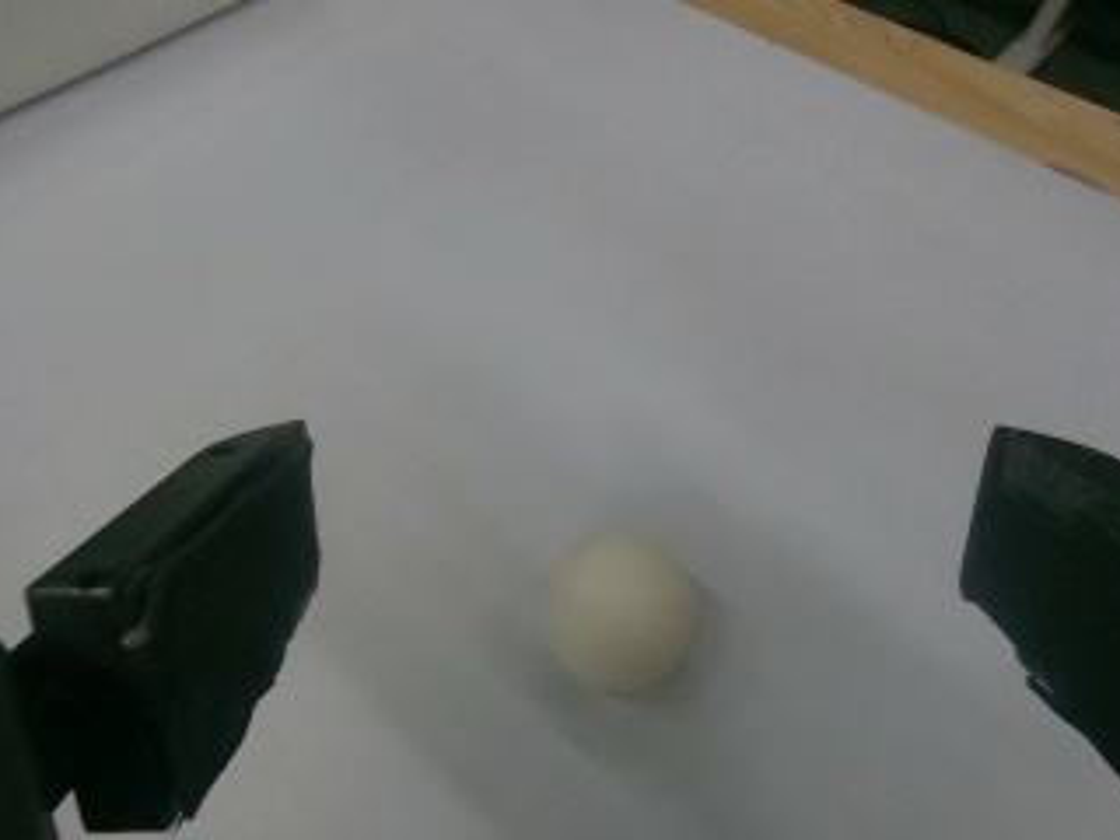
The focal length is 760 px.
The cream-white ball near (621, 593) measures 0.04 meters across.
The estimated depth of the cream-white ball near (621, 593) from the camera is 0.18 meters.
